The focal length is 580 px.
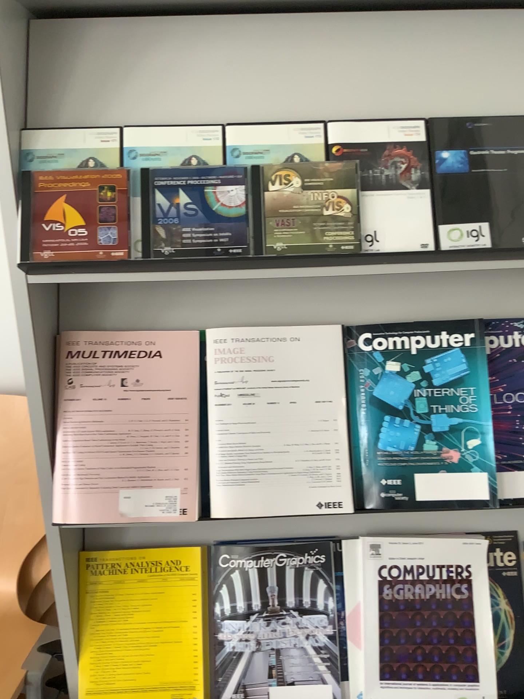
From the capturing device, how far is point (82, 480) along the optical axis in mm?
831

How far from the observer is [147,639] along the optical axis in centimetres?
95

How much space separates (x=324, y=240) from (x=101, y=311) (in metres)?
0.37

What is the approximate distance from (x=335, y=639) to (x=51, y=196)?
0.81 m

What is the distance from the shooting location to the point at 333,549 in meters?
0.97

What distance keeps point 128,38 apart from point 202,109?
15cm

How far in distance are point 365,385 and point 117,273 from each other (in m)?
0.40

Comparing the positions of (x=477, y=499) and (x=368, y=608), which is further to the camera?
(x=368, y=608)

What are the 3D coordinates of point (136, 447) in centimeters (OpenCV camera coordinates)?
(-18, 15, 84)

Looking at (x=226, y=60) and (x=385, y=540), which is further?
(x=385, y=540)

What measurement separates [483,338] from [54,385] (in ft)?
2.13

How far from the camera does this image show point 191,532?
100 cm

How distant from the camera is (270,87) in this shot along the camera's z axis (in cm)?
81

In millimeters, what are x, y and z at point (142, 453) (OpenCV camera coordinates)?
(-172, 161, 843)

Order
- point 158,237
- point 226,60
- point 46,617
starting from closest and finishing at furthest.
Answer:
1. point 158,237
2. point 226,60
3. point 46,617

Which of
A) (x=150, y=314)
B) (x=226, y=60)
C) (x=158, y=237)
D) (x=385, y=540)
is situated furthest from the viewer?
(x=385, y=540)

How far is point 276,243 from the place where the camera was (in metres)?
0.75

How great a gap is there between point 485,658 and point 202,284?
29.9 inches

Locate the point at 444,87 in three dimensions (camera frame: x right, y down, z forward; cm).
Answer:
(26, -36, 81)

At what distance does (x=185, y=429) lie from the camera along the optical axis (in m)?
0.85

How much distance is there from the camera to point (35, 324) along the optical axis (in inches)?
32.4

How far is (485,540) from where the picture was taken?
99 centimetres
